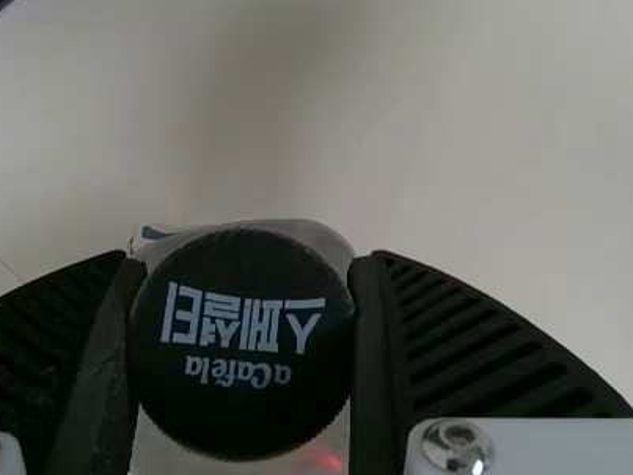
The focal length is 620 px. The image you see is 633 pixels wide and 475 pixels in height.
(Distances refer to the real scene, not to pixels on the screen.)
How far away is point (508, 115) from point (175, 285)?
0.253 meters

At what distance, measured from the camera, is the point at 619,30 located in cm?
33.6

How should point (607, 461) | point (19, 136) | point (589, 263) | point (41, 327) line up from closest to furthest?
point (607, 461) → point (41, 327) → point (19, 136) → point (589, 263)

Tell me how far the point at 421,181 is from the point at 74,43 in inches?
7.11

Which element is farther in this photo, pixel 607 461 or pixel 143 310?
pixel 143 310

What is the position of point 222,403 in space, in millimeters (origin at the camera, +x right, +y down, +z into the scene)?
(-16, 27, 102)

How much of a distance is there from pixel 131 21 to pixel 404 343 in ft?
0.834

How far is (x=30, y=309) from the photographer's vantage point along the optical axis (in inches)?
3.96

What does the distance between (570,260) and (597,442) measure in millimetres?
249

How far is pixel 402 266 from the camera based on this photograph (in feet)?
0.392

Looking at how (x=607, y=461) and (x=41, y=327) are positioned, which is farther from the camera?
(x=41, y=327)

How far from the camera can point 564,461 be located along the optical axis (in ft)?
0.227

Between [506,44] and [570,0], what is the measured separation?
0.050 metres

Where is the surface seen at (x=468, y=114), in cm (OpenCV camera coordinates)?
(7.7, -6.2, 31.1)

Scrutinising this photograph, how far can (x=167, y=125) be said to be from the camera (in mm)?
285

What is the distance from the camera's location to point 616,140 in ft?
1.052

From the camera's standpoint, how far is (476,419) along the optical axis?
75 mm

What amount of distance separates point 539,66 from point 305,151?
136 millimetres

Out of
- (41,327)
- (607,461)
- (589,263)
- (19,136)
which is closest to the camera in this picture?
(607,461)

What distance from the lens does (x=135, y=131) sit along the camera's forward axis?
0.926ft

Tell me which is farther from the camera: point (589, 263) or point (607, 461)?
point (589, 263)

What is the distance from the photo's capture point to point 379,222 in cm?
29.1

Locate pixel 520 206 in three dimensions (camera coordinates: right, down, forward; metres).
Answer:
(0.100, -0.015, 0.304)
